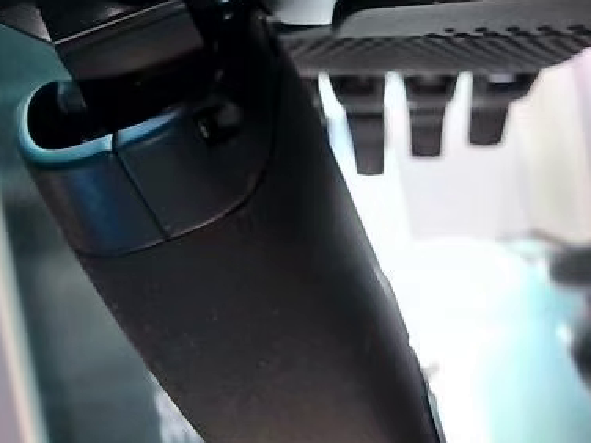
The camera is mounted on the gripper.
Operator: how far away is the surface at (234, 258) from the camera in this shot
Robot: It's roughly 6.7 cm from the lens.
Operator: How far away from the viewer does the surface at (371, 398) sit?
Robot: The depth is 8.1 cm.
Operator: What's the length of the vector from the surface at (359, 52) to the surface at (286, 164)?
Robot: roughly 2.8 cm
